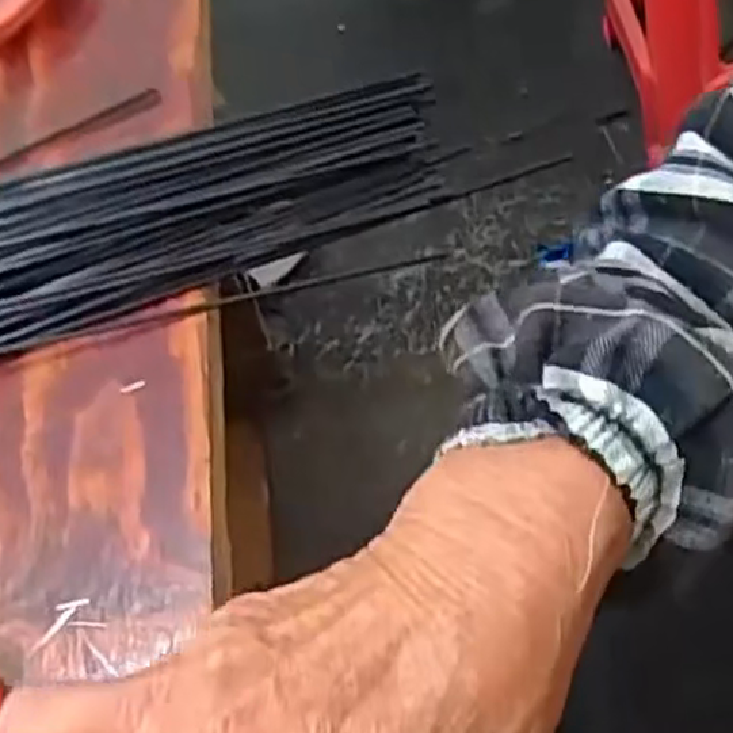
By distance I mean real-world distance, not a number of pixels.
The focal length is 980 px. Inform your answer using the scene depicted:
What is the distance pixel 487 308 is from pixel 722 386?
0.242ft

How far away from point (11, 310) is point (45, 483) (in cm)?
9.0

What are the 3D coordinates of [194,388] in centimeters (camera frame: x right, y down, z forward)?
(-6.7, 1.1, 42.5)

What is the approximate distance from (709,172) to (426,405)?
42.66 inches

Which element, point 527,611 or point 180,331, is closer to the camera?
point 527,611

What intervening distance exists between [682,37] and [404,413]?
0.678m

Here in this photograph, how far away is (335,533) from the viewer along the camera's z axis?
125.7 cm

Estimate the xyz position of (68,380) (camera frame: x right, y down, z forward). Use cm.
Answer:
(-12.0, 0.8, 44.5)

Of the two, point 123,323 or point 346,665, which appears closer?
point 346,665

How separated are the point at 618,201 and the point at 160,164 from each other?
243 mm

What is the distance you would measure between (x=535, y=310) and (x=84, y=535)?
0.221 metres

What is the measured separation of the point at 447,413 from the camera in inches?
53.27

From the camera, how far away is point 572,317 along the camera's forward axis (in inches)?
9.98

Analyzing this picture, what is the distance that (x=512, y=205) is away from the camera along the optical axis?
4.951 feet

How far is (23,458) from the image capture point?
0.429 m

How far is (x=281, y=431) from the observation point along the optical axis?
4.251 ft

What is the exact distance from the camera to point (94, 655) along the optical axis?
365 mm

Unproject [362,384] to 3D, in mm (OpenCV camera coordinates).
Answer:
(3, 28, 1353)

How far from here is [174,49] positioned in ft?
1.866

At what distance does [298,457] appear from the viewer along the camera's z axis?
1278mm
